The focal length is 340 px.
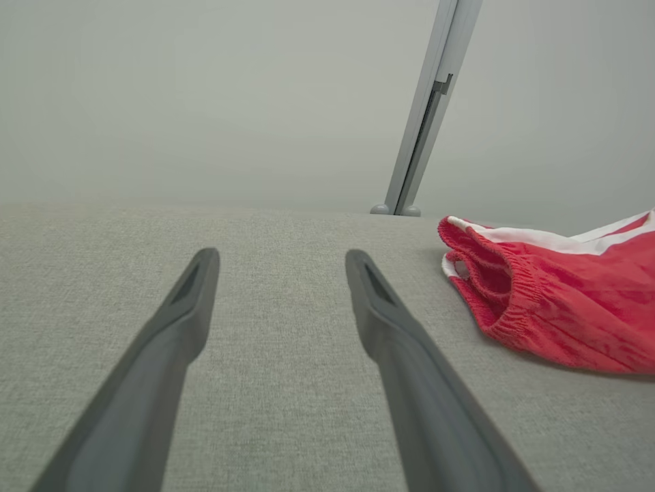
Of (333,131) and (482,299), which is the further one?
(333,131)

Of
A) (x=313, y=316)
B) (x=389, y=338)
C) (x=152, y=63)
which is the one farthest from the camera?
(x=152, y=63)

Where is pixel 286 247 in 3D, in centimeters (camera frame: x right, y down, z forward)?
(-3.9, 0.0, 31.7)

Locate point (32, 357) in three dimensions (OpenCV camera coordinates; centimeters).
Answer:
(-17.6, 6.7, 18.0)

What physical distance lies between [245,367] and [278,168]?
50.8 centimetres

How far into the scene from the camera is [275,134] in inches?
24.13

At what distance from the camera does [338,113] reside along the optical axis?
0.61 metres

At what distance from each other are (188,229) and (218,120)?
342 millimetres

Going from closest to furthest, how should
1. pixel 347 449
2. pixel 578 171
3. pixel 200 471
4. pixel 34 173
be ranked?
1. pixel 200 471
2. pixel 347 449
3. pixel 34 173
4. pixel 578 171

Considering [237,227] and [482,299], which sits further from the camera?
[237,227]

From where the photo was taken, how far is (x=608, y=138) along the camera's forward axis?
0.71m

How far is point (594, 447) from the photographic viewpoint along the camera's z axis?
19.5cm

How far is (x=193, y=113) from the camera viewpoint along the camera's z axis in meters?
0.57

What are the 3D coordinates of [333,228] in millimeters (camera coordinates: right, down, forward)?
(6, -20, 365)

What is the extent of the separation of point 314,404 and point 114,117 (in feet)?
2.02

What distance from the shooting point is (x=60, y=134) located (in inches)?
21.76

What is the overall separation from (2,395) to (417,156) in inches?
27.34

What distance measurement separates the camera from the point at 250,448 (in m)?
0.16

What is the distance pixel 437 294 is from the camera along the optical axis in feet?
0.93

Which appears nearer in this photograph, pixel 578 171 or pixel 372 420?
pixel 372 420

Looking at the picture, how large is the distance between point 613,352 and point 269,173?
56.1cm

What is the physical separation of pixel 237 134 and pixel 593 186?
2.541 feet

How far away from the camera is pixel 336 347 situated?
22.2 centimetres
